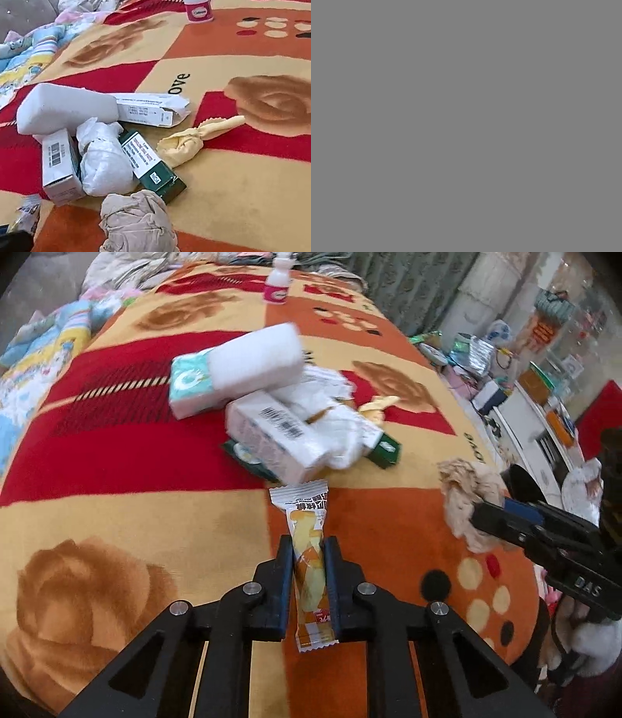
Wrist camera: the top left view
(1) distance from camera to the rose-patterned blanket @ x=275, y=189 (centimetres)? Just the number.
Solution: 18
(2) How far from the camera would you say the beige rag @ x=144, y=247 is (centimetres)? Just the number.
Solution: 10
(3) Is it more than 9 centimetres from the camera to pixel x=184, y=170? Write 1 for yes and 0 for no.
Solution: 1
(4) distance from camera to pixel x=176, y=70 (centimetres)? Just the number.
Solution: 36
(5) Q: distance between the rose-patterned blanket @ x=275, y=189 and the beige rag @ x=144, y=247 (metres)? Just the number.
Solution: 0.13
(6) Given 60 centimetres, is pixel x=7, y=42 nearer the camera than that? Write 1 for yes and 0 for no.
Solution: 0
